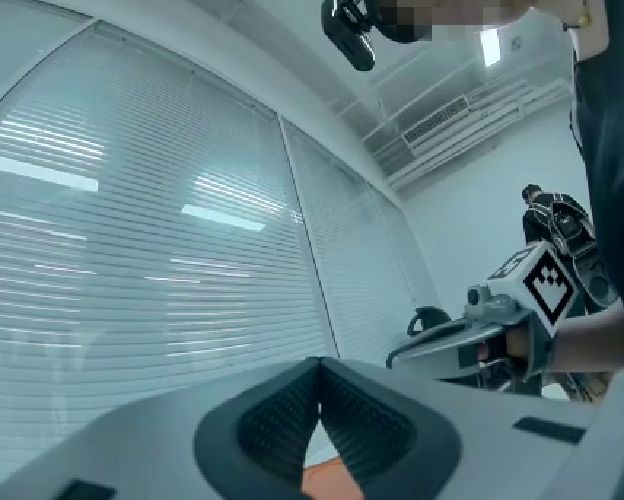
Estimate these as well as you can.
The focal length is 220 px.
[request] Pixel column 161, row 96 — depth? Use a full sentence.
[reply] Pixel column 161, row 96 is at a depth of 60.6 centimetres.
[request] Work out how far pixel column 385, row 185 is from the camera's viewpoint. Use a full sentence.
[reply] The z-distance from the camera to pixel column 385, row 185 is 252.8 centimetres.
[request] How much farther from the camera is pixel column 473, row 165 than pixel column 190, row 344? Use a full sentence.
[reply] The distance from the camera to pixel column 473, row 165 minus the distance to pixel column 190, row 344 comes out to 189.4 centimetres.
